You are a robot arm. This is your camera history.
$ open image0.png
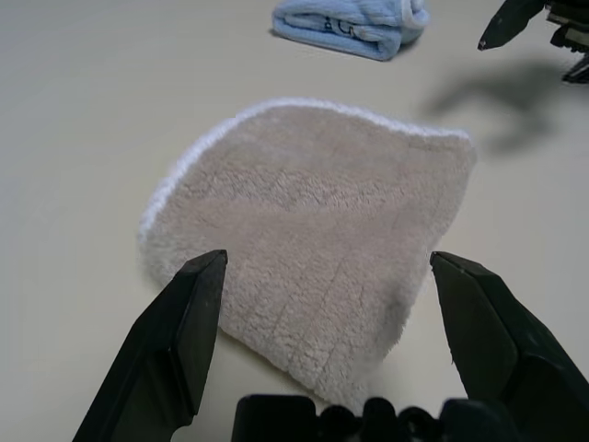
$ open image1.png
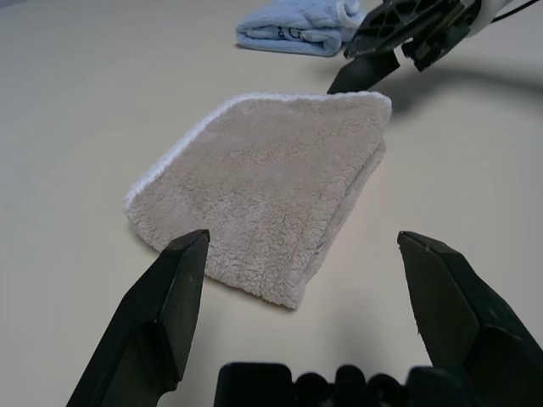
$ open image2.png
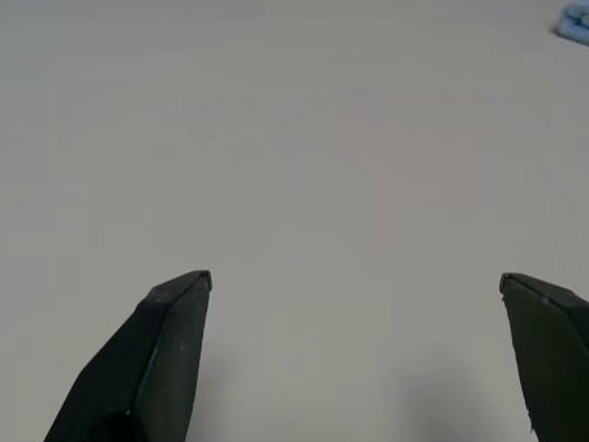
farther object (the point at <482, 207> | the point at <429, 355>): the point at <482, 207>
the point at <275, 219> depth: 24.7 cm
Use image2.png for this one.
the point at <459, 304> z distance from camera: 21.1 cm
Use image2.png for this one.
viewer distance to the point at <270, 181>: 26.8 cm
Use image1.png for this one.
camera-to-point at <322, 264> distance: 21.2 cm
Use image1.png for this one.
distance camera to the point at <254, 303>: 19.4 cm
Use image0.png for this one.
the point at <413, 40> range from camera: 42.6 cm
